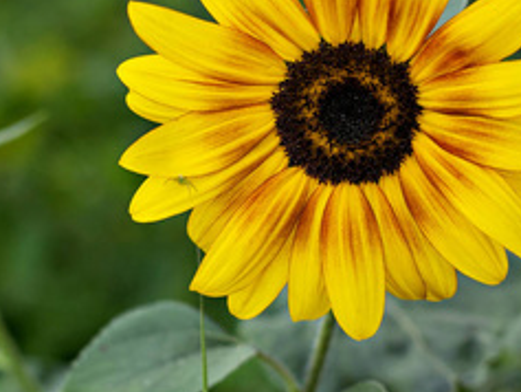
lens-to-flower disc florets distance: 431 millimetres
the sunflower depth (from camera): 429 millimetres
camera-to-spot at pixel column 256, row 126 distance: 435 millimetres
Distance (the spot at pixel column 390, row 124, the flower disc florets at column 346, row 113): 14 millimetres
